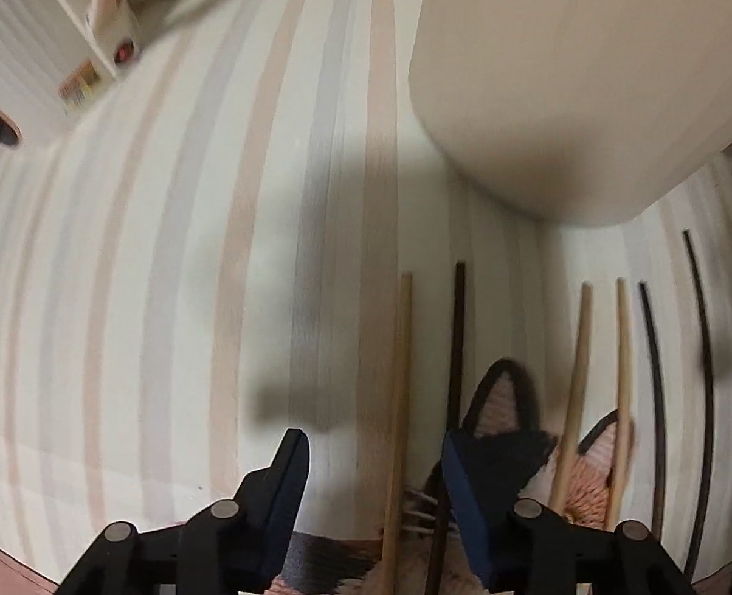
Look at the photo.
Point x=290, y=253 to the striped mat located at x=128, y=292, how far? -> I'd say 86 mm.
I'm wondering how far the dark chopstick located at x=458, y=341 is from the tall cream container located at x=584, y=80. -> Around 114 mm, point to point.
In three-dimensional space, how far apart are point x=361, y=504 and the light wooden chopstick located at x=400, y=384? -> They're about 54 mm apart.
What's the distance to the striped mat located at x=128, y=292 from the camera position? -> 158 mm from the camera.
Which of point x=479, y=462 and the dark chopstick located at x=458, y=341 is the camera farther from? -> The dark chopstick located at x=458, y=341 is the more distant one.
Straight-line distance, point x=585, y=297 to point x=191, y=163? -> approx 212 mm
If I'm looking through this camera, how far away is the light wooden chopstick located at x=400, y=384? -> Depth: 150 mm.
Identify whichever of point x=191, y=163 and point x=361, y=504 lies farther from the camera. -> The farther one is point x=191, y=163.
